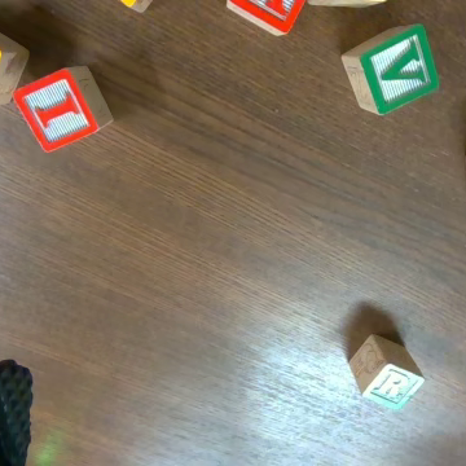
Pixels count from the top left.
If the red-faced cube at pixel (62, 105) and the green-sided wooden block at pixel (390, 65) traded places, would the green-sided wooden block at pixel (390, 65) end up to the right or left of the red-faced cube at pixel (62, 105)? -> Left.
If you ran np.fliplr on the photo, which side would the green-sided wooden block at pixel (390, 65) appear on, left or right? -> Left.
Which direction, left or right from the camera's perspective, does the red-faced cube at pixel (62, 105) travel if someone pushes it directly away from the wooden cube at pixel (385, 368)? -> Left.
Measuring the gap starting at the gripper and ending at the wooden cube at pixel (385, 368), which direction would the ruler point, from the camera's view, right or left? -> Right.
